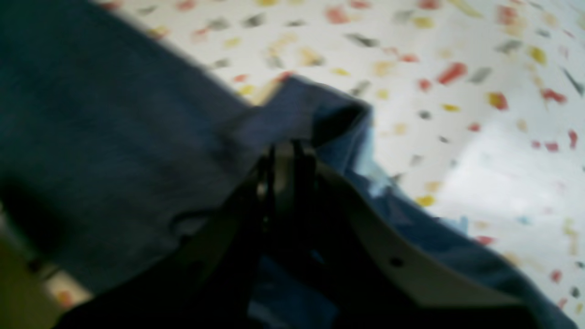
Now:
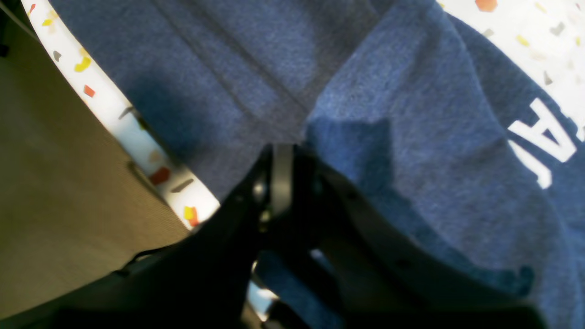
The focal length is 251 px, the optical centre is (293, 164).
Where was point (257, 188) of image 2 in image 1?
on the gripper
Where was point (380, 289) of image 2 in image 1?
on the gripper
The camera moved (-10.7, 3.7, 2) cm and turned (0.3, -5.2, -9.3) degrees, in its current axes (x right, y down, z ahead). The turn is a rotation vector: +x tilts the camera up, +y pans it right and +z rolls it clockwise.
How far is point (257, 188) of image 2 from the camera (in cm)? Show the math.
Match in image 1: it moves with the camera, so can't triangulate
Estimated depth ~ 8.8 cm
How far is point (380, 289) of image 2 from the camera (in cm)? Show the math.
Match in image 1: it moves with the camera, so can't triangulate
Estimated depth ~ 5.5 cm
